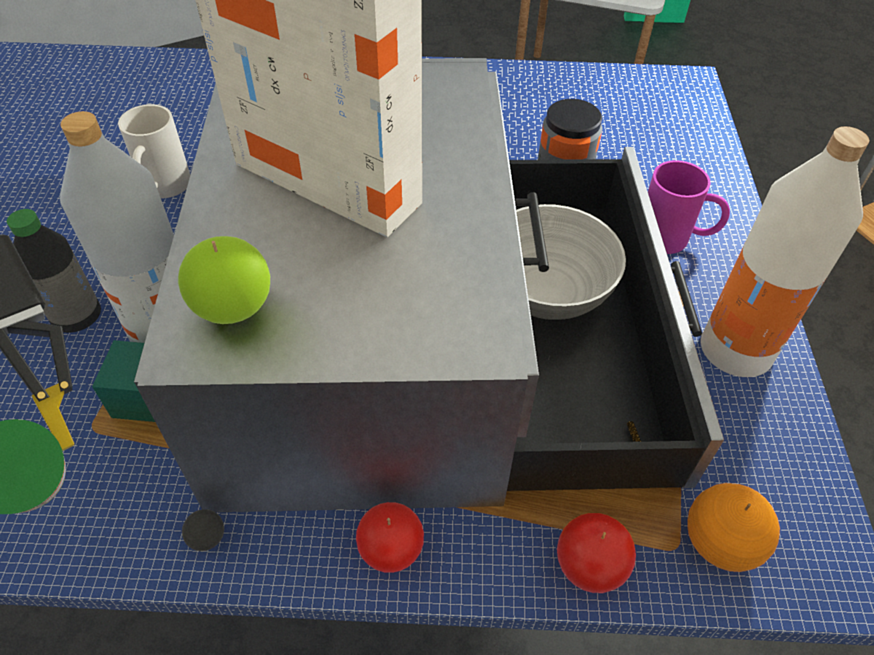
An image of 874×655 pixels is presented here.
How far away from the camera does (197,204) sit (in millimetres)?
718

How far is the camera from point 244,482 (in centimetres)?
71.7

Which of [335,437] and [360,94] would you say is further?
[335,437]

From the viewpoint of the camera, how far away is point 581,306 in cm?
84.7

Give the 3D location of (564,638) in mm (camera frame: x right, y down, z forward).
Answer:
(257, 630, 1509)

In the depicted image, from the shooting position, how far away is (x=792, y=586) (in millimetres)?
725

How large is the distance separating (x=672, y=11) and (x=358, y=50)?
2.826m

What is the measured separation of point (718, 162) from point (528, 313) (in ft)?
2.095

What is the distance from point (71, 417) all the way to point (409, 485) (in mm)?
399

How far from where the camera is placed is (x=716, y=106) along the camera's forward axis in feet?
4.006

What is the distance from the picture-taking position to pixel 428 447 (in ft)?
2.211

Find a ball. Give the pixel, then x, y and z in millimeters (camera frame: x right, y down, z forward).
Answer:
(202, 530), at (-224, 194, 714)

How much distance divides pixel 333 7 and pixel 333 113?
0.095 metres

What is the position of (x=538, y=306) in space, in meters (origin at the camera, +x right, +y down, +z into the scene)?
(0.115, -0.024, 0.848)

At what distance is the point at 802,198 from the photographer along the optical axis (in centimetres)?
69.9

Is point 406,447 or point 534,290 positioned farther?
point 534,290

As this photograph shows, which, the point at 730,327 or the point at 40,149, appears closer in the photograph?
the point at 730,327

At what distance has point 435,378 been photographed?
0.593 metres
